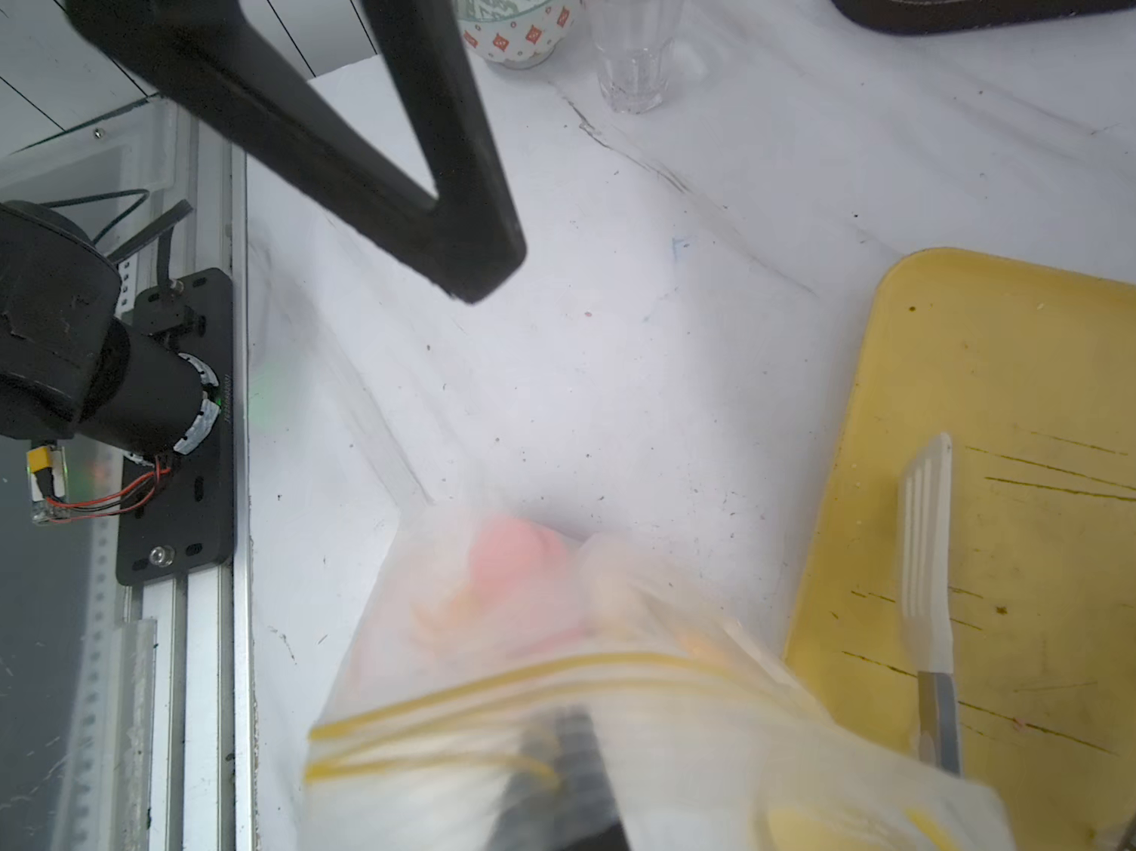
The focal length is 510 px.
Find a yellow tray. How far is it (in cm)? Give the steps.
Location: (1114, 400)
Edges: (995, 788), (1124, 284)
Apparent size = sqrt((1124 - 995)^2 + (788 - 284)^2) = 520 px
Physical size: about 23.5 cm
Distance = focal length * physical size / apparent size = 510 * 23.5 / 520 = 23.0 cm
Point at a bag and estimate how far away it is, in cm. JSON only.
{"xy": [565, 743], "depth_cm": 9.0}
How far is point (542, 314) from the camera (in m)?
0.31
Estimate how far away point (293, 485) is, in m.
0.31
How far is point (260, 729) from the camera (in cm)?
26.8
